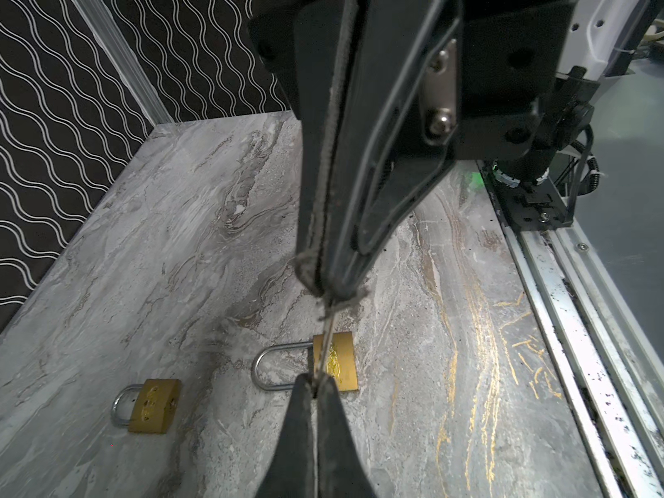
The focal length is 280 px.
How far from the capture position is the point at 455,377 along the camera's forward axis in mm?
297

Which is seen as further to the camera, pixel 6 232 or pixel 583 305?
pixel 6 232

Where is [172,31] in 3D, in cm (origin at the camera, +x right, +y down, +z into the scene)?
(-35.1, -44.7, 56.8)

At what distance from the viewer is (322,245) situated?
6.8 centimetres

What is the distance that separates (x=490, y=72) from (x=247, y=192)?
449 millimetres

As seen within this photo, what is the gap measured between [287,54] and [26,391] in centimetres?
49.6

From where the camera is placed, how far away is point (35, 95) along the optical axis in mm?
454

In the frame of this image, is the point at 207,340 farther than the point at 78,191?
No

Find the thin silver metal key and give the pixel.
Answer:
(325,340)

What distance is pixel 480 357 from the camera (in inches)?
12.00

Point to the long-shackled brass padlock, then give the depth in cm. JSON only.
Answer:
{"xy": [344, 360], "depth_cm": 30.3}

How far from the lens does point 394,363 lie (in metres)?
0.311

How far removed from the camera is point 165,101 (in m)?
0.698

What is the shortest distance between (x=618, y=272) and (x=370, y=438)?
327mm

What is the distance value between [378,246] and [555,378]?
1.009 feet

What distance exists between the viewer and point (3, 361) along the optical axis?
1.194ft

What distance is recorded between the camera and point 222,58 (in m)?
0.605

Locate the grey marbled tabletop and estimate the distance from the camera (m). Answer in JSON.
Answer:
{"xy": [423, 388], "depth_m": 0.296}

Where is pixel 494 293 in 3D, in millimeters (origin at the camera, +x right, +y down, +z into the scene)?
(190, 47, 341)

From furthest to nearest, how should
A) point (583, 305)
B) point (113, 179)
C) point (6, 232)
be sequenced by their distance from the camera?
point (113, 179)
point (6, 232)
point (583, 305)
